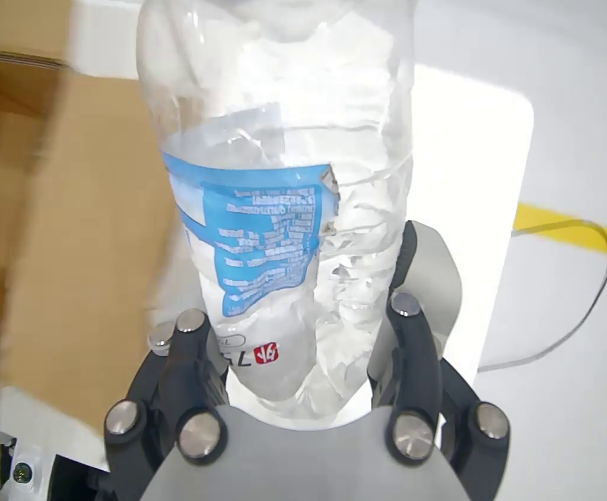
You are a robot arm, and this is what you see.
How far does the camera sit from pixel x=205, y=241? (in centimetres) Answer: About 8.0 centimetres.
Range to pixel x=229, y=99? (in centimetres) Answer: About 7.0 centimetres.
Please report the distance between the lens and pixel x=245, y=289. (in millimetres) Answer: About 86 millimetres.
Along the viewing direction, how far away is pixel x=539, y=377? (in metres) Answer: About 0.922 metres.
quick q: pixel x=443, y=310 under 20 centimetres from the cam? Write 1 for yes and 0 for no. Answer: 1
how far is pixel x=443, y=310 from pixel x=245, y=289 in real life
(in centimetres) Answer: About 6.4 centimetres.
